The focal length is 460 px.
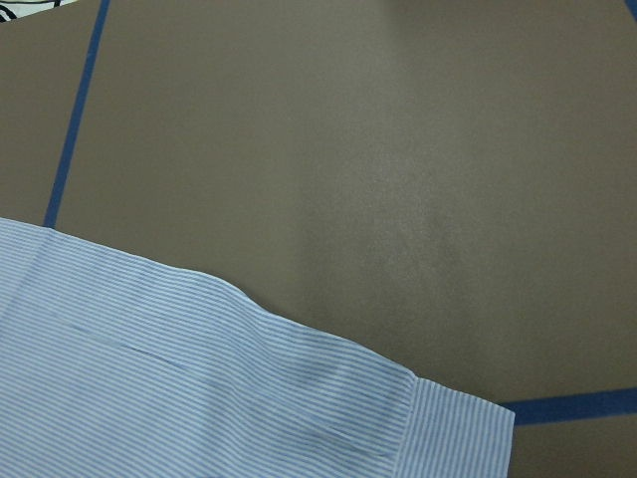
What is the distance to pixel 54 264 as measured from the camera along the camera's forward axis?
0.968ft

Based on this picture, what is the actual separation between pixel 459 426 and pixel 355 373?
0.05 metres

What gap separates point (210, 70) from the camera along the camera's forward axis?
1.138ft

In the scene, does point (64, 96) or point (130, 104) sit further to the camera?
point (64, 96)

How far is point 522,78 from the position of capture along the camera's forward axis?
279 millimetres

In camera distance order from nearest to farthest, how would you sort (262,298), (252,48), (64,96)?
1. (262,298)
2. (252,48)
3. (64,96)

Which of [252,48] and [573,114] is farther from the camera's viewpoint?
[252,48]

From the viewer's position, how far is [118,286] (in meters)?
0.28

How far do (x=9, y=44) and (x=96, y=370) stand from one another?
0.35 meters

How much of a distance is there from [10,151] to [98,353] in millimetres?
201

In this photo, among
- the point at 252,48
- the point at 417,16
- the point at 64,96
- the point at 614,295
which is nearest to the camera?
the point at 614,295

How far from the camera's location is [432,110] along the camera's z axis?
0.929ft

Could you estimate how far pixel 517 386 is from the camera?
0.669 feet

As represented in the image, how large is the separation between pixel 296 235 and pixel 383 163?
68 millimetres

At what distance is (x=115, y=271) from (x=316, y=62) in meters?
0.19

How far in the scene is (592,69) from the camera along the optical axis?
0.887ft

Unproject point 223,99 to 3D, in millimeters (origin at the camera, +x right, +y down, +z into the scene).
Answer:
(-69, -99, 330)

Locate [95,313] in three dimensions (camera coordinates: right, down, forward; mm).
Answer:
(-132, 45, 271)

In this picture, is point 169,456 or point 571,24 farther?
point 571,24

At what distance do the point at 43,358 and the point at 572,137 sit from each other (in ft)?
1.06

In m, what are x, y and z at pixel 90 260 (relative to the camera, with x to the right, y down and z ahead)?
(-0.145, 0.014, 0.290)

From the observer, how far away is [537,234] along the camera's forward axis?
0.764 ft

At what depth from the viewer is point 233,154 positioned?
303 millimetres
